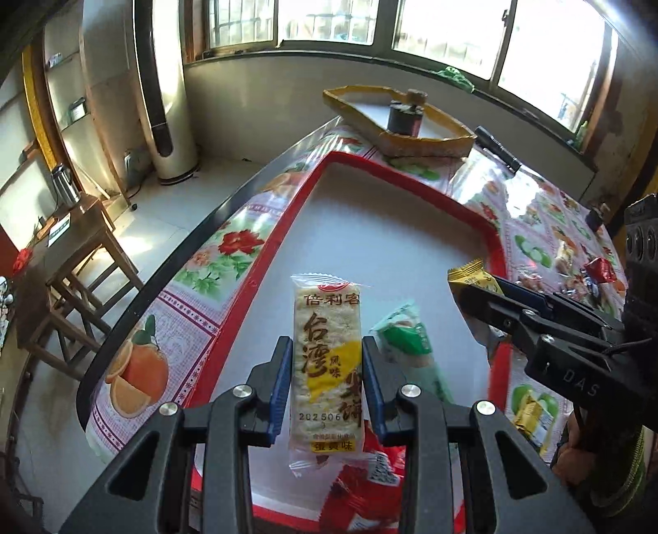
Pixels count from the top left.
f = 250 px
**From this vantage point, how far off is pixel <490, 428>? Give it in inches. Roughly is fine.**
Around 2 inches.

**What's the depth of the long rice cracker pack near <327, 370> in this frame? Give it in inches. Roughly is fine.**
It's 4 inches away.

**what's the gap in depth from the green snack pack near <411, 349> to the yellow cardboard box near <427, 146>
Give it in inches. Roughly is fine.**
Just about 6 inches.

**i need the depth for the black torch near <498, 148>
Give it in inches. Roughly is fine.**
Somewhere near 19 inches.

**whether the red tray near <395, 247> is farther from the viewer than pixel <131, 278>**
Nope.

